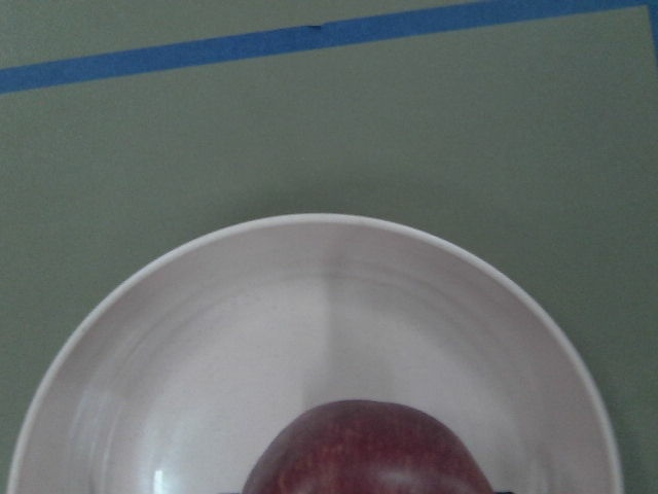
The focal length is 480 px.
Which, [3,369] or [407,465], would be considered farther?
[3,369]

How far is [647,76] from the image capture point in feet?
0.595

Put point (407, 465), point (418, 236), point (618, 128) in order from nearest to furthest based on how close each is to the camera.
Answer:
point (407, 465) < point (418, 236) < point (618, 128)

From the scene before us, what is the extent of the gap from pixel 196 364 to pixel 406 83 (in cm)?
13.2

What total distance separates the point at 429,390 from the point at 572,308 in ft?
0.205

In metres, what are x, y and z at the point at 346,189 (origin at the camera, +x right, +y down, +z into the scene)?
(0.007, -0.023, 0.183)

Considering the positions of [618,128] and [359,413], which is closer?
[359,413]

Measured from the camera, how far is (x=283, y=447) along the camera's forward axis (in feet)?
0.452

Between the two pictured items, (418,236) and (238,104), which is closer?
(418,236)

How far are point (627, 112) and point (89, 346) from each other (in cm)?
21.3

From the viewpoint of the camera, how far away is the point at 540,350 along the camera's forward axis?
0.159 metres

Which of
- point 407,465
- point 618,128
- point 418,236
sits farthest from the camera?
point 618,128

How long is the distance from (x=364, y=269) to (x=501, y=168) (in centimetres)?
6.7

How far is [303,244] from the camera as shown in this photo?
0.535 ft

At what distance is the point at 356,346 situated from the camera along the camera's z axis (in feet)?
0.575

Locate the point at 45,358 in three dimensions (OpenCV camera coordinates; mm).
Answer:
(-110, 42, 184)

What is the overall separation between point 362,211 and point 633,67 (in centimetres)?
11.8

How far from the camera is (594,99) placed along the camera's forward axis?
0.182 m

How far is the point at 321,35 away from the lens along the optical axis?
0.185 meters

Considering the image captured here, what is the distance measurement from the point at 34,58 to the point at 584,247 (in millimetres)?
226

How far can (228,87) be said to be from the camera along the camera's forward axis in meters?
0.185

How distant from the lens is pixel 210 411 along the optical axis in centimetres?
17.6

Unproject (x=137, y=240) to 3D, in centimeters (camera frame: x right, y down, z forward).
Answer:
(-7.4, -0.3, 18.5)
